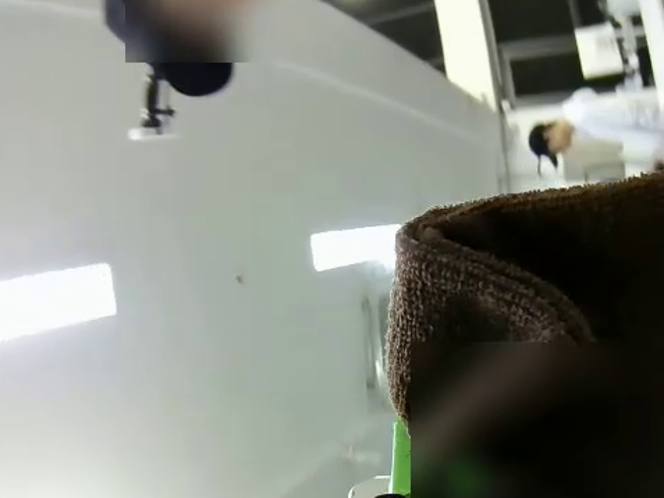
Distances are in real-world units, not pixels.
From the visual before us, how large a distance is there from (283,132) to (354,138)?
0.670 m

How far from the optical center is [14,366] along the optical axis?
1282 mm

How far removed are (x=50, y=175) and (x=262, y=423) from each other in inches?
54.85

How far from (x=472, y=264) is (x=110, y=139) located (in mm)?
1774

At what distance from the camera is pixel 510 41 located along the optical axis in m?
5.727

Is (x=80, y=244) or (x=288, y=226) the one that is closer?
(x=80, y=244)

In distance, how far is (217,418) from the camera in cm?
196.9

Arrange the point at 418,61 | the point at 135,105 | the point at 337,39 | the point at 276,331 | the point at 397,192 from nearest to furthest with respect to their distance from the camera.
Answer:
the point at 135,105 → the point at 276,331 → the point at 337,39 → the point at 397,192 → the point at 418,61

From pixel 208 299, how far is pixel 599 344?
1.976 meters

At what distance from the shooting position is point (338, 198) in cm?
281.9

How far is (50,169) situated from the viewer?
144.6cm

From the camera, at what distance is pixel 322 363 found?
2587 millimetres

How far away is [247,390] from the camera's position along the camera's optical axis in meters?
2.120

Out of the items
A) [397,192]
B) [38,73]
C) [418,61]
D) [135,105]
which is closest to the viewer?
[38,73]

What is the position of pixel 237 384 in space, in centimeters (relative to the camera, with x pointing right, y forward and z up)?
(-40.5, 208.1, -57.3)

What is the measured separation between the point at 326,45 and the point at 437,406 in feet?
9.701

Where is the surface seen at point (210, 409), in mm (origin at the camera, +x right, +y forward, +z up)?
(-491, 1936, -642)

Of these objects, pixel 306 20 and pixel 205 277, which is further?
pixel 306 20

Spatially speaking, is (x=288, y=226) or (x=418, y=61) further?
(x=418, y=61)

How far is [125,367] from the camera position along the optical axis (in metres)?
1.630

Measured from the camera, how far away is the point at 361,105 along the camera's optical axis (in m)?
3.094

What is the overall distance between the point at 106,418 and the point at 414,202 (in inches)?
104.37

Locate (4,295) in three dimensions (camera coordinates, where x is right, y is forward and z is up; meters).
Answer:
(-0.966, 1.283, -0.117)
